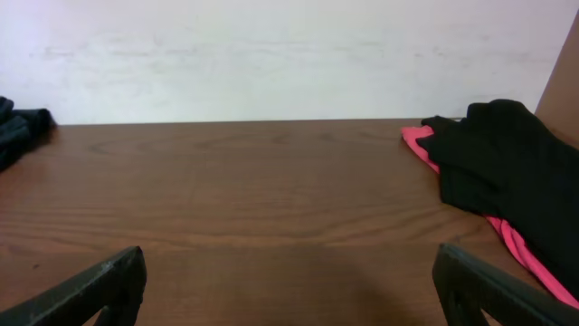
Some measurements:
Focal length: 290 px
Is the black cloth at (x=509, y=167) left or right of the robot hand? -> Right.
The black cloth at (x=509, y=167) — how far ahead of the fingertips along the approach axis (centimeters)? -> 28 cm.
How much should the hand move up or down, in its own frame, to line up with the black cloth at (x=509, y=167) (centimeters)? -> Down: 10 cm.
